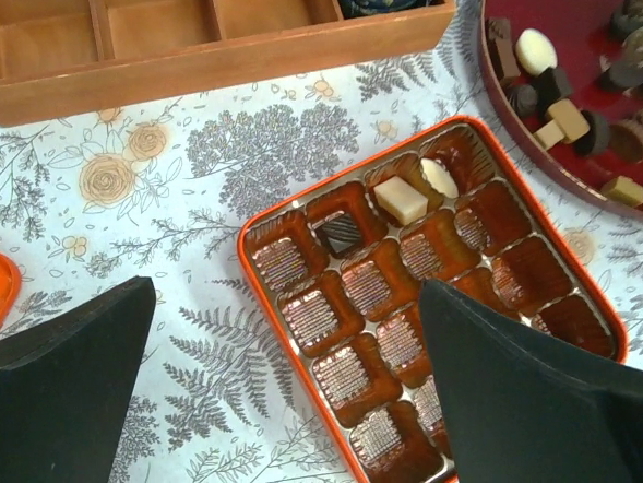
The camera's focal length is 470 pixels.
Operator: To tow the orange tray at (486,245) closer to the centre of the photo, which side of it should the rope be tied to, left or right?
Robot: left
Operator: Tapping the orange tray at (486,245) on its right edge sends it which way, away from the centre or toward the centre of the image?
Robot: toward the centre
